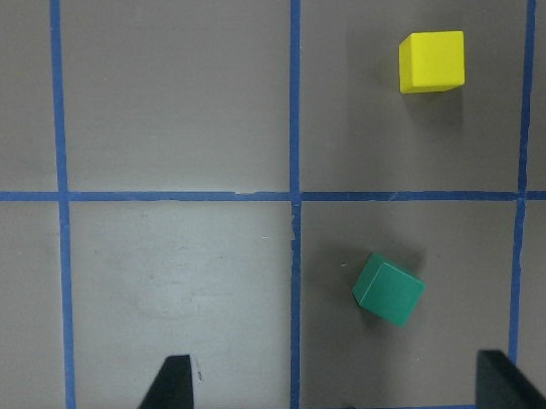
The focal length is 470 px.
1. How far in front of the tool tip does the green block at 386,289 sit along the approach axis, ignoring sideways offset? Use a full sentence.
The along-axis distance from the fingertips to the green block at 386,289 works out to 28.5 cm.
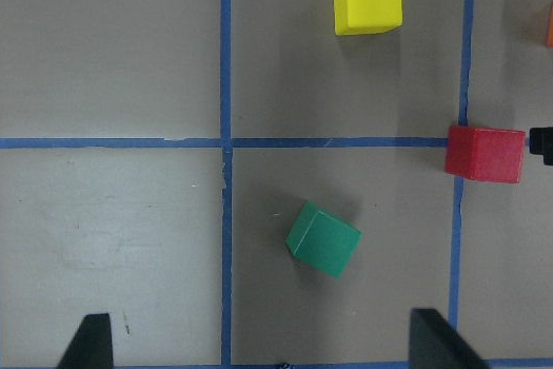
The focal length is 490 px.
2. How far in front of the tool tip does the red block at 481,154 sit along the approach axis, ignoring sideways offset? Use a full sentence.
The along-axis distance from the fingertips to the red block at 481,154 works out to 29.7 cm.
